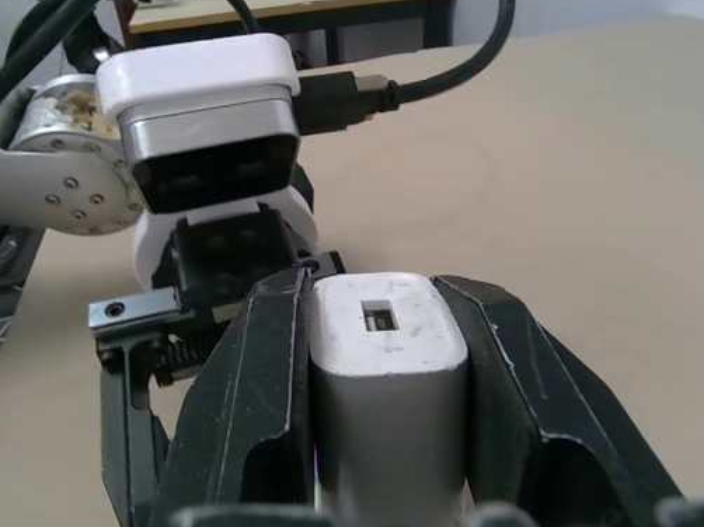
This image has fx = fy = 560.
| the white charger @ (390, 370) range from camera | 0.073 m |
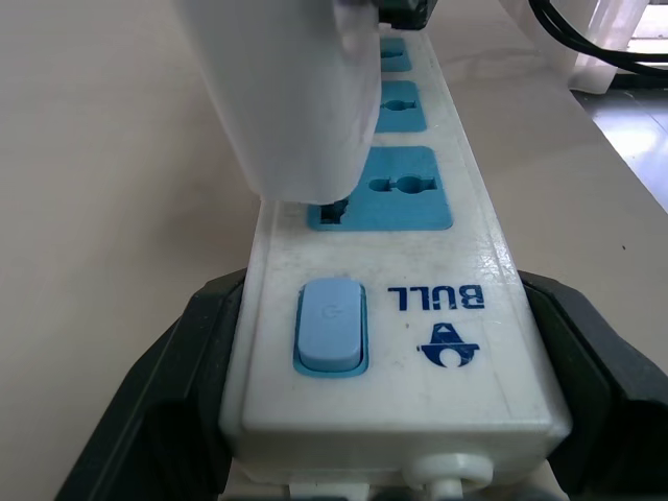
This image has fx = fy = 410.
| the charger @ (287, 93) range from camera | 0.061 m |
